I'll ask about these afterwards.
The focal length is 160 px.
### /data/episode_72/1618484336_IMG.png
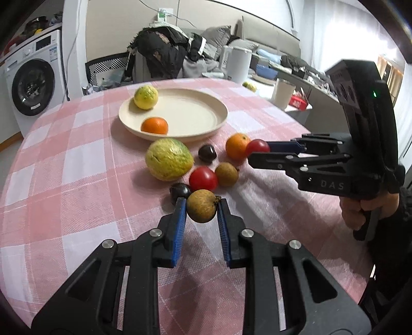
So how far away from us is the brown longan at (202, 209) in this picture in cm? Its depth is about 11.3 cm.
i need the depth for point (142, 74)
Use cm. That's 97.8 cm.
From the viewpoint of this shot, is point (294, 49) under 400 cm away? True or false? True.
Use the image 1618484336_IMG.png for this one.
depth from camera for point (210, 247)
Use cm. I'd estimate 13.6 cm.
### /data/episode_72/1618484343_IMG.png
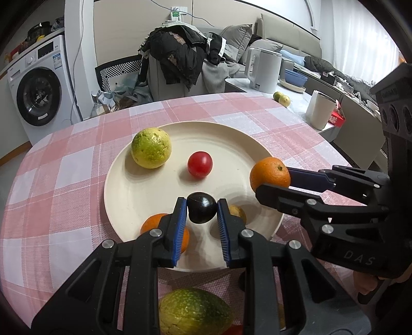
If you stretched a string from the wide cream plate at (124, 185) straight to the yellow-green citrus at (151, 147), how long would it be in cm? Looks like 5.6 cm.
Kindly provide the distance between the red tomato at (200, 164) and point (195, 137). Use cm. It's about 7.0 cm.
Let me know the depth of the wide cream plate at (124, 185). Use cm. About 16.7 cm.
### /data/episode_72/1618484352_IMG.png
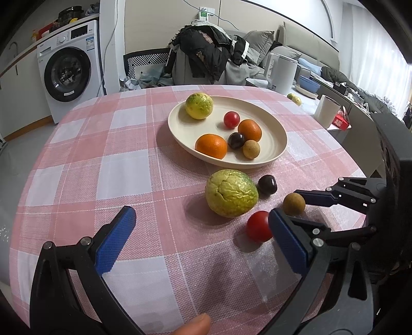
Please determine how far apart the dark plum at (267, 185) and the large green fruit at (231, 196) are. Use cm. Looks like 6.7 cm.
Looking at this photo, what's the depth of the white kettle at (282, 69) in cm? 66.2 cm from the camera.
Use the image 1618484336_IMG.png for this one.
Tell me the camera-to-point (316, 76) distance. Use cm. 100.4 cm or so.
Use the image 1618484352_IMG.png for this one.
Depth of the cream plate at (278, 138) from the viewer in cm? Around 25.1 cm.
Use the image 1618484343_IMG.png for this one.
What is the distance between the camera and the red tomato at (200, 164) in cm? 17.4 cm or so.
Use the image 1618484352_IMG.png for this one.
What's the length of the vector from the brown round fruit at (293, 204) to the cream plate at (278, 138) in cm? About 14.0 cm apart.
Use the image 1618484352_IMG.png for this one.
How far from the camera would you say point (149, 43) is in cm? Depth: 128.7 cm.
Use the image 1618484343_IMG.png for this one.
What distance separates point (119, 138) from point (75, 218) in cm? roughly 15.5 cm
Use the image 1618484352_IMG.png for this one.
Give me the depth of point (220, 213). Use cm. Looks like 14.2 cm.
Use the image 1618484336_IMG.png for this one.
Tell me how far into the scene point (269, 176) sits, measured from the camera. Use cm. Close to 21.1 cm.
